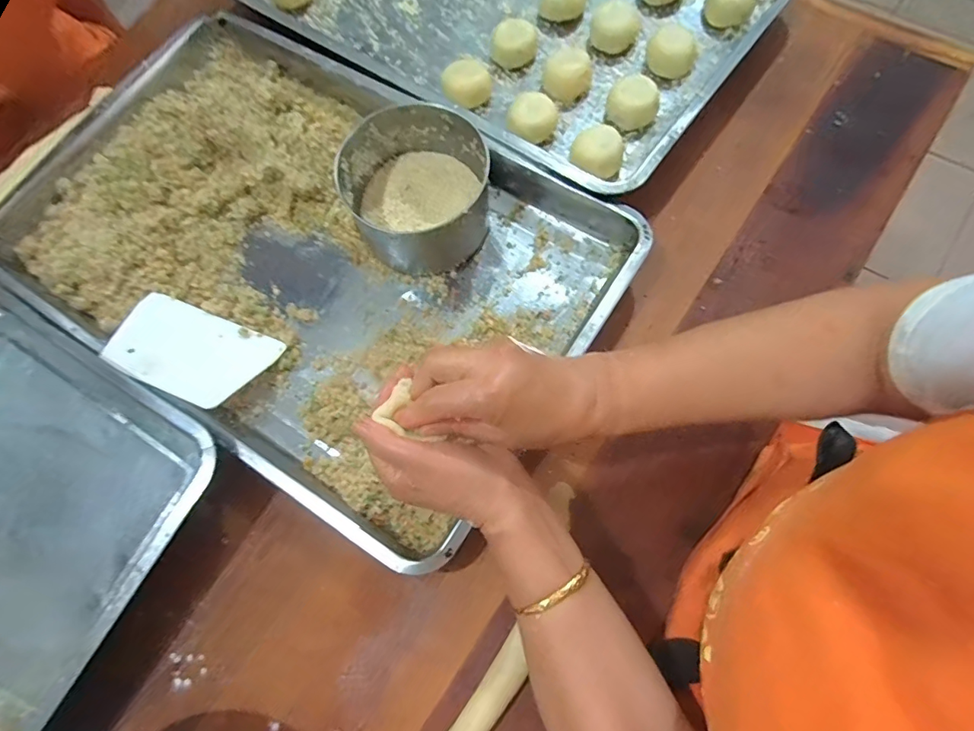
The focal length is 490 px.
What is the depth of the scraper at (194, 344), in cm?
46.5
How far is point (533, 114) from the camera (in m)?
0.504
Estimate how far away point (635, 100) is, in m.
0.503
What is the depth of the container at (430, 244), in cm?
48.5
